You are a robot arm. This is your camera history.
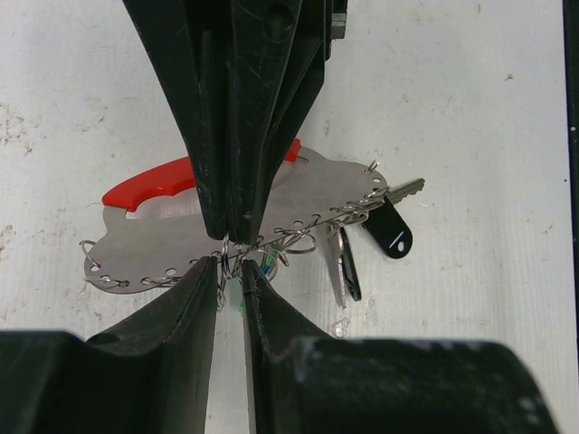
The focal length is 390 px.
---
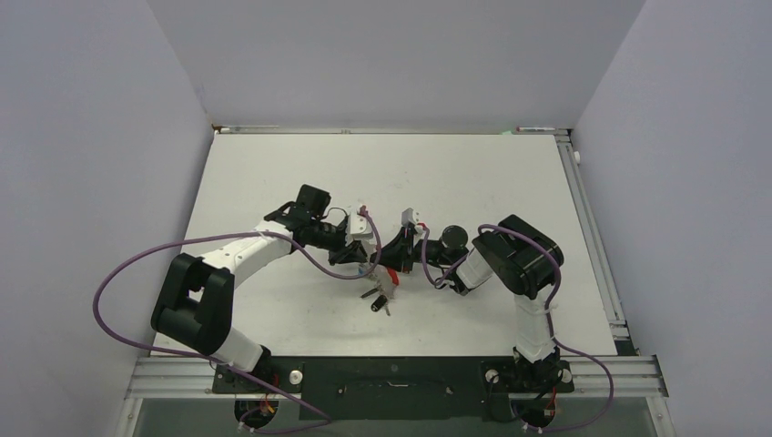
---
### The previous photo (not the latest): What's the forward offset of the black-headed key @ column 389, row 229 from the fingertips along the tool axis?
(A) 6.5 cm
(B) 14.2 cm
A

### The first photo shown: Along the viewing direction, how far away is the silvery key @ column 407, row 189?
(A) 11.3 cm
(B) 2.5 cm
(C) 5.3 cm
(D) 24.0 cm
D

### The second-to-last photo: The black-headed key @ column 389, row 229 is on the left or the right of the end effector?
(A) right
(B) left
A

